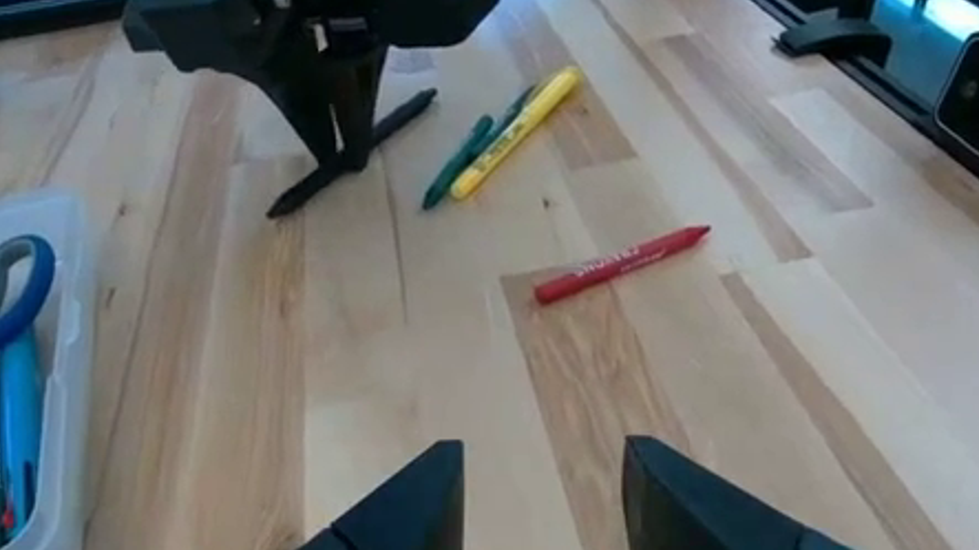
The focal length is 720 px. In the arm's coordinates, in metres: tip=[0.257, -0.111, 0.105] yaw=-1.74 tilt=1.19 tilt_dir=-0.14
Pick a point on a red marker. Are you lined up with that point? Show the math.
Red marker: pixel (613, 266)
Going straight down, the gripper lands: below the image
Offset right in the image: about 0.039 m
Offset up in the image: about 0.186 m
Image right, in the arm's axes = (cos(yaw), sin(yaw)) = (cos(-1.74), sin(-1.74)) = (-0.168, -0.986)
Image up, in the arm's axes = (-sin(yaw), cos(yaw)) = (0.986, -0.168)
Move = offset right * image right + offset up * image up = 0.039 * (-0.168, -0.986) + 0.186 * (0.986, -0.168) = (0.177, -0.070) m
Goal = tip + move = (0.257, -0.111) + (0.177, -0.070) = (0.434, -0.181) m
Distance to move = sqrt(0.177^2 + (-0.070)^2) = 0.190 m
Lined up (within 0.02 m)? 0.190 >= 0.02, so no
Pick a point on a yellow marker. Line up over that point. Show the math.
Yellow marker: pixel (558, 87)
Going straight down, the gripper lands: below the image
Offset right in the image: about 0.027 m
Offset up in the image: about 0.347 m
Image right, in the arm's axes = (cos(yaw), sin(yaw)) = (cos(-1.74), sin(-1.74)) = (-0.168, -0.986)
Image up, in the arm's axes = (-sin(yaw), cos(yaw)) = (0.986, -0.168)
Move = offset right * image right + offset up * image up = 0.027 * (-0.168, -0.986) + 0.347 * (0.986, -0.168) = (0.338, -0.085) m
Goal = tip + move = (0.257, -0.111) + (0.338, -0.085) = (0.595, -0.196) m
Distance to move = sqrt(0.338^2 + (-0.085)^2) = 0.349 m
Lined up already (within 0.02 m)? 0.349 >= 0.02, so no
